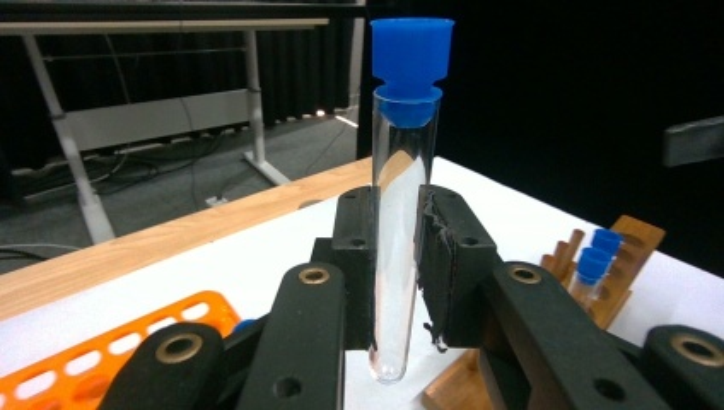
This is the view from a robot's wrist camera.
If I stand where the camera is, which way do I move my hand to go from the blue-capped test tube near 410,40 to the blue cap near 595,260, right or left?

right

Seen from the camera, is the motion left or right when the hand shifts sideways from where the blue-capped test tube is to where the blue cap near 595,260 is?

right

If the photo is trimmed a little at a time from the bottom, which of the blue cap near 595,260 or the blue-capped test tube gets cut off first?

the blue cap

